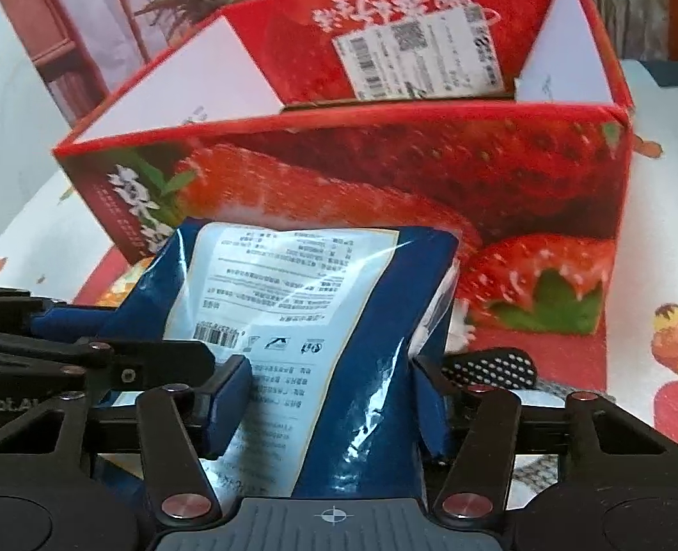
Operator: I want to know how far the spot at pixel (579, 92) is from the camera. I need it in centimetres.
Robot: 17.9 centimetres
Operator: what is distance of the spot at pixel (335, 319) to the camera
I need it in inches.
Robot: 5.9 inches
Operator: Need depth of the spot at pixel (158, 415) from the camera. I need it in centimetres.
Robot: 8.2 centimetres
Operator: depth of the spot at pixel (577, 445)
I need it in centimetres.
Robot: 7.0 centimetres
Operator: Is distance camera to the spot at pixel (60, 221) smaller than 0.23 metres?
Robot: nope
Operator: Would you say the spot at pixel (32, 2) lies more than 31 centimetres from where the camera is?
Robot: yep
